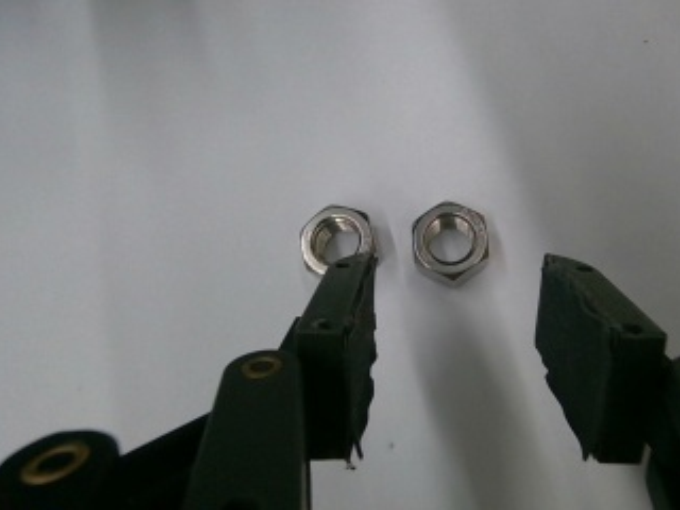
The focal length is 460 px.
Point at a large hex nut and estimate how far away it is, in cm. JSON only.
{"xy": [451, 217], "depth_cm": 13.7}
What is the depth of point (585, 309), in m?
0.079
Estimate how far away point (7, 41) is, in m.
0.179
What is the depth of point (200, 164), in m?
0.156
